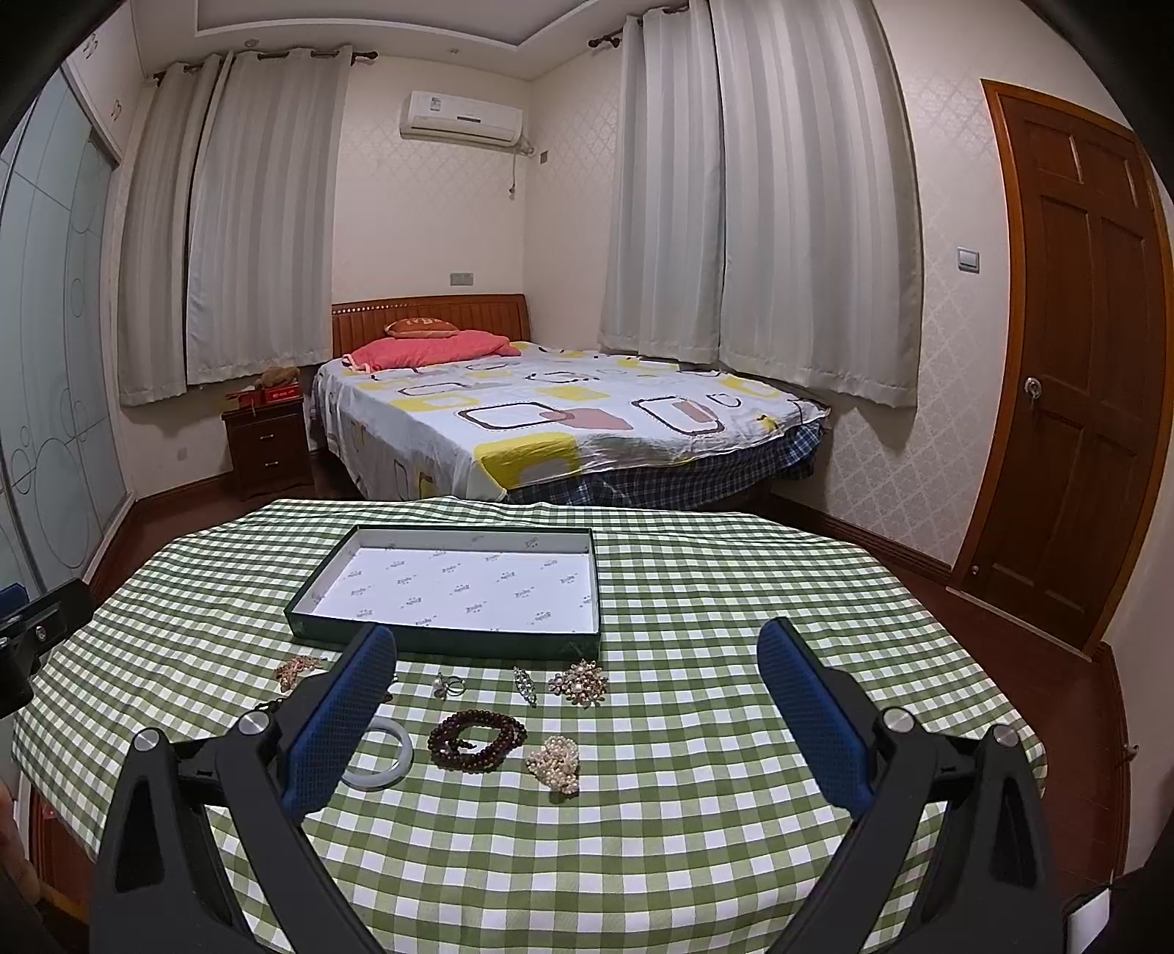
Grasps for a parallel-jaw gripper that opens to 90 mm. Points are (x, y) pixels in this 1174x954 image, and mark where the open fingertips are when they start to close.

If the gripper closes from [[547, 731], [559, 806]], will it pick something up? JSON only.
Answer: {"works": true}

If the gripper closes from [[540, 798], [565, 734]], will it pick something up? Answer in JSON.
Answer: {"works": true}

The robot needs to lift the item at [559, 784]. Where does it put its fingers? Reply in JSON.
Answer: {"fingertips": [[553, 812], [555, 724]]}

